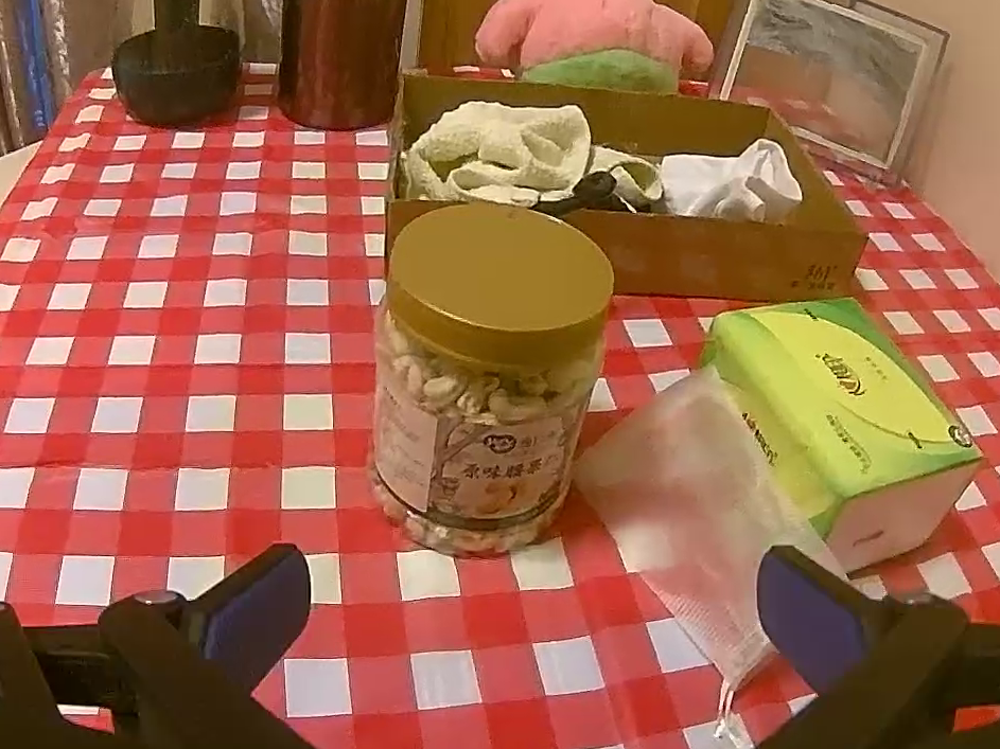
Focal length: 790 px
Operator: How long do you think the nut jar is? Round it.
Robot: About 6 in
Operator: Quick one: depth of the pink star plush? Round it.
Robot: About 26 in
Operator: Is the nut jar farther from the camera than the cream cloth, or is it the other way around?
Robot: The cream cloth
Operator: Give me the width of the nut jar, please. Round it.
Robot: About 4 in
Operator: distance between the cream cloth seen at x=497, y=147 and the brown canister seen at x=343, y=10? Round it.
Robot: About 9 in
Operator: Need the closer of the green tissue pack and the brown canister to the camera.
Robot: The green tissue pack
